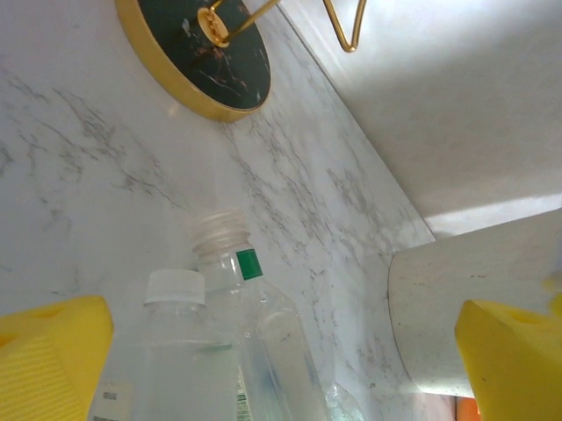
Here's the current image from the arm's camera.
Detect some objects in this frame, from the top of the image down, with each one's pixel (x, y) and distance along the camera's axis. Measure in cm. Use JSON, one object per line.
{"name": "gold mug rack", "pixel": [213, 60], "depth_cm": 28.1}
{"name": "white cylindrical container", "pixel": [509, 262], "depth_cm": 40.5}
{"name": "clear plastic bottle", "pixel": [178, 362], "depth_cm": 18.6}
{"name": "clear plastic bottle", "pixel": [280, 380], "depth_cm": 19.4}

